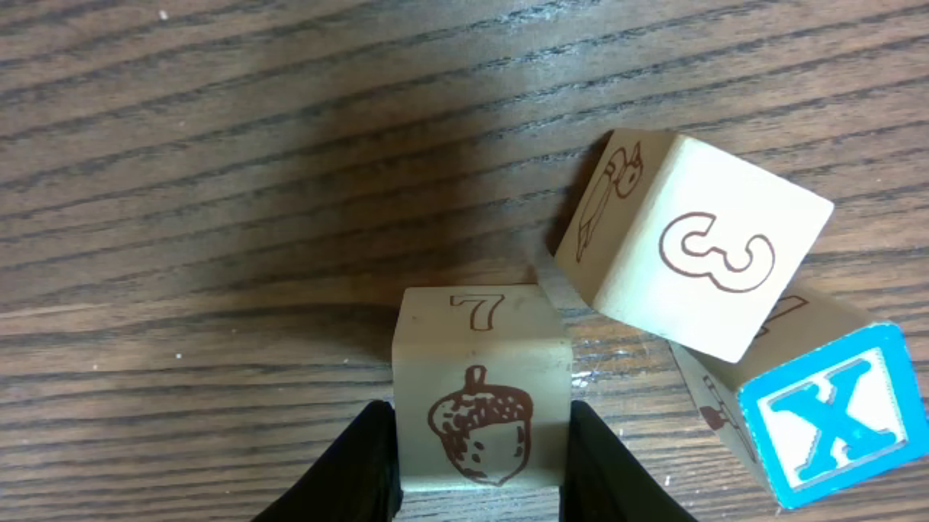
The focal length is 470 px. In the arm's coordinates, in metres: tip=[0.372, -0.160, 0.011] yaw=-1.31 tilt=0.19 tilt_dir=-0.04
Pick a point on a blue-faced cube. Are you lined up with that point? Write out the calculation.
Blue-faced cube: pixel (815, 412)
Where the gripper would land: (461, 428)
Gap right in the picture ≈ 0.063 m
Gap up in the picture ≈ 0.010 m
Picture right, in the arm's axes = (cos(yaw), sin(yaw)) = (cos(-1.31), sin(-1.31)) = (0.258, -0.966)
Picture up, in the arm's axes = (-sin(yaw), cos(yaw)) = (0.966, 0.258)
Move = gap right * picture right + gap up * picture up = 0.063 * (0.258, -0.966) + 0.010 * (0.966, 0.258) = (0.026, -0.058) m
Goal = tip + move = (0.372, -0.160) + (0.026, -0.058) = (0.398, -0.218) m
Length of the move = sqrt(0.026^2 + (-0.058)^2) = 0.064 m
Lined up (within 0.02 m)? 0.064 >= 0.02, so no
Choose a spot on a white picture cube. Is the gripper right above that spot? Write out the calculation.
White picture cube: pixel (694, 229)
Where the gripper would land: (461, 428)
Gap right in the picture ≈ 0.035 m
Gap up in the picture ≈ 0.043 m
Picture right, in the arm's axes = (cos(yaw), sin(yaw)) = (cos(-1.31), sin(-1.31)) = (0.258, -0.966)
Picture up, in the arm's axes = (-sin(yaw), cos(yaw)) = (0.966, 0.258)
Move = gap right * picture right + gap up * picture up = 0.035 * (0.258, -0.966) + 0.043 * (0.966, 0.258) = (0.051, -0.023) m
Goal = tip + move = (0.372, -0.160) + (0.051, -0.023) = (0.423, -0.183) m
Length of the move = sqrt(0.051^2 + (-0.023)^2) = 0.056 m
Lined up (within 0.02 m)? 0.056 >= 0.02, so no
